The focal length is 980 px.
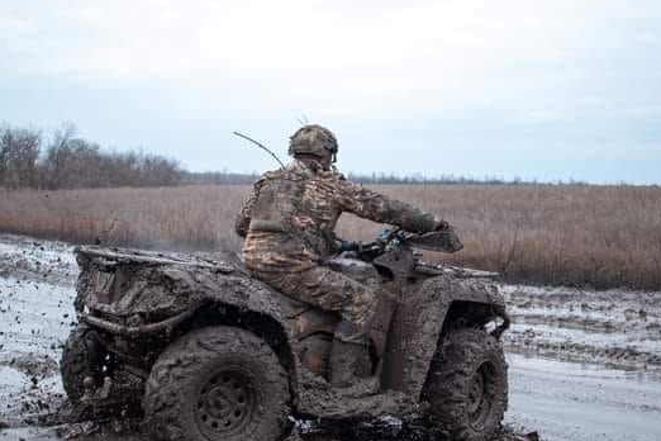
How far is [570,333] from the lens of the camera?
39.5 feet

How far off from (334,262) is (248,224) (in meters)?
0.66

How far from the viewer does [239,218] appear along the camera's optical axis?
6.96 metres

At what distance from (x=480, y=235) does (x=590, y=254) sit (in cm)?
373

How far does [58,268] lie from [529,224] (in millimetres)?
12323

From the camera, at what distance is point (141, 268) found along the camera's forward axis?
6.01 metres

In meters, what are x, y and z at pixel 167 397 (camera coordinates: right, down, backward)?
(-0.94, 1.03, -5.69)

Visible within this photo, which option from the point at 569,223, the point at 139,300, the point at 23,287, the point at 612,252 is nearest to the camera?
the point at 139,300

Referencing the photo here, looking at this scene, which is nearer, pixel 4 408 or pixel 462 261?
pixel 4 408

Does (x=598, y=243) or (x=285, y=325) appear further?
(x=598, y=243)

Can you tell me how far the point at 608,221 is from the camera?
24.7m

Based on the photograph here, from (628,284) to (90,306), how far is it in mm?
11933

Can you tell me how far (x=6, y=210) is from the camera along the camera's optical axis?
102ft

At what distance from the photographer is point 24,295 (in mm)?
13704

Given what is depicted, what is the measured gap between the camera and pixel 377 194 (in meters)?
6.59

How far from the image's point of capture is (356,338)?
6459mm

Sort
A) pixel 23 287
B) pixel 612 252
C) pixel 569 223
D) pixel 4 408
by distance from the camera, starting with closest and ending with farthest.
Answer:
1. pixel 4 408
2. pixel 23 287
3. pixel 612 252
4. pixel 569 223

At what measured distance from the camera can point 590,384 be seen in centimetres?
920

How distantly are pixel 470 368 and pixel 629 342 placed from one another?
5402 millimetres

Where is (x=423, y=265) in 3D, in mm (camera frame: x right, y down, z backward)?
(669, 324, -7006)

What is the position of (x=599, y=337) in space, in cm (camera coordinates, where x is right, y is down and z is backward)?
(327, 142, -1179)

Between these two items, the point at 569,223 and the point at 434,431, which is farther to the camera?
the point at 569,223

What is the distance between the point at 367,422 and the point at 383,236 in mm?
1574
